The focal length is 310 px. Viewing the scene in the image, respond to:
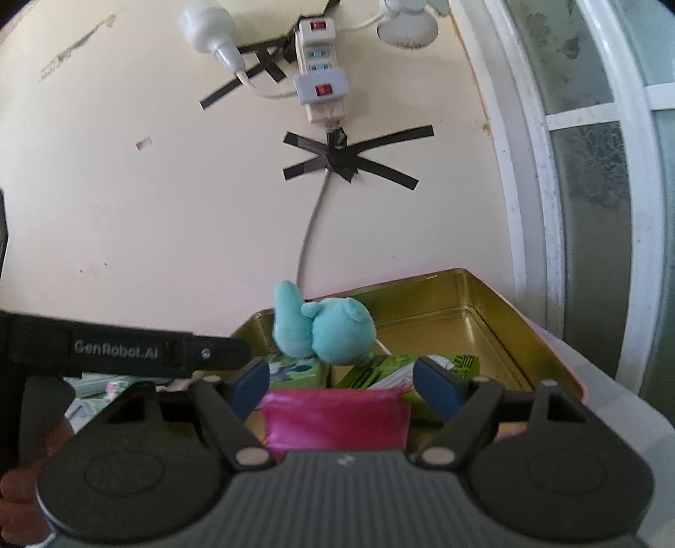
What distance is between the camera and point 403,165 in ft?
1.501

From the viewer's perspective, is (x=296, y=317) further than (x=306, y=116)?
No

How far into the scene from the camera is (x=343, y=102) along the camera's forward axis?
0.401 metres

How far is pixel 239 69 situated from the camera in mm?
347

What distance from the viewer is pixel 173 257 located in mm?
477

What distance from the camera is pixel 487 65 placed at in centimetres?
37.4

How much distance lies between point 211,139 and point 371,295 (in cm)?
35.3

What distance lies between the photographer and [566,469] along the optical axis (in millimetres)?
42

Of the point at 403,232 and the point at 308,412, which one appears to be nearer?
the point at 308,412

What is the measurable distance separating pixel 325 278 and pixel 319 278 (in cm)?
1.0

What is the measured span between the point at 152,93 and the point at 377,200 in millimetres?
448

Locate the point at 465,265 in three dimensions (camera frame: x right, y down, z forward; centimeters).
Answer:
(21.0, -3.7, 50.6)

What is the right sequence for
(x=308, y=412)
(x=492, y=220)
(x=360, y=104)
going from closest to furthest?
(x=308, y=412) < (x=360, y=104) < (x=492, y=220)

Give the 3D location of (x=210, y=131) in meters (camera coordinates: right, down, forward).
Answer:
(-0.213, -0.252, 0.426)

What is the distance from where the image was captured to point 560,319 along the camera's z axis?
0.459 meters

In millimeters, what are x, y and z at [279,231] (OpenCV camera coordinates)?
(-97, -88, 476)

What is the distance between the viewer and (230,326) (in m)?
0.514

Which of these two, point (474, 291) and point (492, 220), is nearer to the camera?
point (474, 291)

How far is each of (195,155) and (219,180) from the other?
0.209ft

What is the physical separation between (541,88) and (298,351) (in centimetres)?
51.6

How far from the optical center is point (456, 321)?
15.98 inches

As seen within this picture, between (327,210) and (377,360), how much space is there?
25.9cm

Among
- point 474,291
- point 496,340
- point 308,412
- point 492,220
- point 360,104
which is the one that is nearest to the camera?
point 308,412
